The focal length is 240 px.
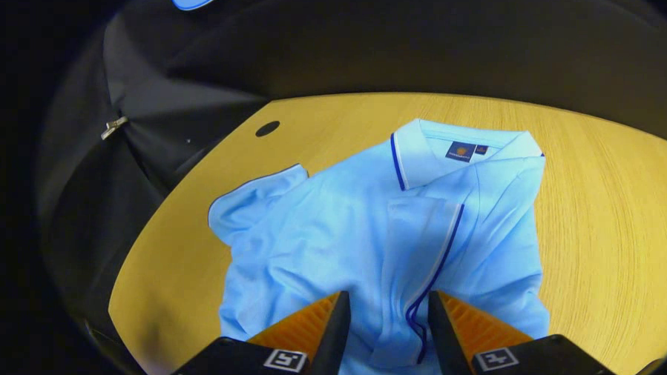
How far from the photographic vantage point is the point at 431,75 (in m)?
0.295

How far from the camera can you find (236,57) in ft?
1.259

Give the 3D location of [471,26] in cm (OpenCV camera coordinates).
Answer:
(14.8, -22.6, 18.6)

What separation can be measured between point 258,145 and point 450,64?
330 mm

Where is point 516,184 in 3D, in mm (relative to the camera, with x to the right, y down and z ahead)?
(162, -4, 167)

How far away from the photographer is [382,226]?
0.675ft

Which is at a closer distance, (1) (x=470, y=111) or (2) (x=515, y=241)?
(2) (x=515, y=241)

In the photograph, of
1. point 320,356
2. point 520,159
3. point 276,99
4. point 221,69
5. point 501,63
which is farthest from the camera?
point 276,99

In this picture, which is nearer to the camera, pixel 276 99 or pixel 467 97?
pixel 467 97

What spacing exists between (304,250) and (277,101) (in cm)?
43.4

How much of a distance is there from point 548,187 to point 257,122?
50.3 cm

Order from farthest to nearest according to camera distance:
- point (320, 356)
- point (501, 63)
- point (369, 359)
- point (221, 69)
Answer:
1. point (221, 69)
2. point (501, 63)
3. point (369, 359)
4. point (320, 356)

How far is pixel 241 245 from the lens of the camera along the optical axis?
0.232 meters

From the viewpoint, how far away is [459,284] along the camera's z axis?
0.135m

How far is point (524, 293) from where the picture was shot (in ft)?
0.333

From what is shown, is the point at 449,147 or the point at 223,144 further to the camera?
the point at 223,144

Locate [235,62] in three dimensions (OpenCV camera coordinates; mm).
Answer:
(-219, -285, 398)

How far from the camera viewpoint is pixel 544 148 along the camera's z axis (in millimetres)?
182

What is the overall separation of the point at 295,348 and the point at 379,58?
1.243 ft

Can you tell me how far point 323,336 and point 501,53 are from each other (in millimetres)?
365

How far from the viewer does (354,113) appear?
0.351 metres

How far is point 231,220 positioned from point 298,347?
18.9 centimetres

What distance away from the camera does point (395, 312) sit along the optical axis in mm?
140
